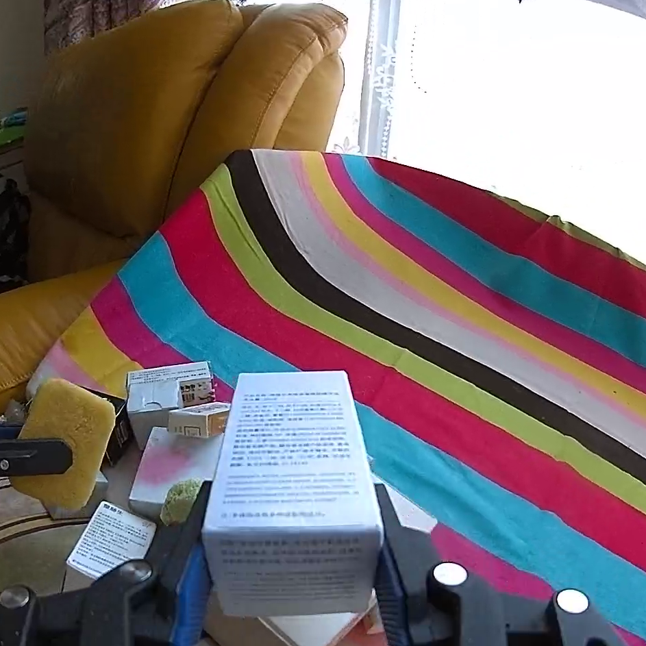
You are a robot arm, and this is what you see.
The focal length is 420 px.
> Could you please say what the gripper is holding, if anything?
The gripper is holding a white box with printed text on it.
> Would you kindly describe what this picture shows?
A gripper is in front of a colourful striped cloth and a mustard leather seat, with several small boxes and a yellow sponge-like item nearby and a bright window behind.
> Can you tell whether the white box near (292,491) is broader than 8cm? Yes or no?
No.
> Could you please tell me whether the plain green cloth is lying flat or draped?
The cloth is draped, but it has multicoloured stripes rather than being plain green.
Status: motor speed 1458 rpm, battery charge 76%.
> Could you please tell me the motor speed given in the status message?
The motor speed is 1458 rpm.
